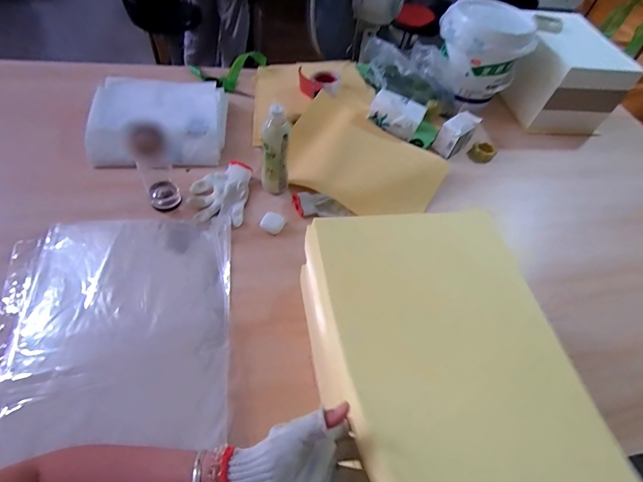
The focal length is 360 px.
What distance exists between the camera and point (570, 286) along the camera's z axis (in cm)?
82.1

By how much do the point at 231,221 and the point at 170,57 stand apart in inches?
80.08

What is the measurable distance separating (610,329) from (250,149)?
93.1 cm

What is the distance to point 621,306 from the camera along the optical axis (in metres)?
0.80

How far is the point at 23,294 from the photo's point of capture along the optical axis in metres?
0.65

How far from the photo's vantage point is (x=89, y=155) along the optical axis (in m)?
0.83

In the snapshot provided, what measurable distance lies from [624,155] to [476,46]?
0.60 metres

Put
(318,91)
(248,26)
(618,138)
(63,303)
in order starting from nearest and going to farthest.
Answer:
(63,303), (318,91), (618,138), (248,26)

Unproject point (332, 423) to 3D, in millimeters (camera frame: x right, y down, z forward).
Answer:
(10, 165, 326)

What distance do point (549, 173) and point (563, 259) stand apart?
31.0cm

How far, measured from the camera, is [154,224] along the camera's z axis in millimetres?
787

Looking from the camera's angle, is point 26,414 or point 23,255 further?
point 23,255

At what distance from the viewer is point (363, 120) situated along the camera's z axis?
0.98m

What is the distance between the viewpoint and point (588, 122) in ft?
3.75

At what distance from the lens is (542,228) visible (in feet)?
3.02

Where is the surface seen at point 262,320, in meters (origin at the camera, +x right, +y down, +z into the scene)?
(-0.113, 0.150, 0.680)

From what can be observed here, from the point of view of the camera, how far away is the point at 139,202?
81.4 cm

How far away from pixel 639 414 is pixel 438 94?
0.88 m

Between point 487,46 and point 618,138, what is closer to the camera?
point 487,46

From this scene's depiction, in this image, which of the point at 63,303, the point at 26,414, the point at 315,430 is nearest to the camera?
the point at 315,430

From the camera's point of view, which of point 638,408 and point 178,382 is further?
point 638,408

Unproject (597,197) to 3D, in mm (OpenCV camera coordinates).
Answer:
(777, -121, 1009)

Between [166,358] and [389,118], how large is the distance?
0.80 metres
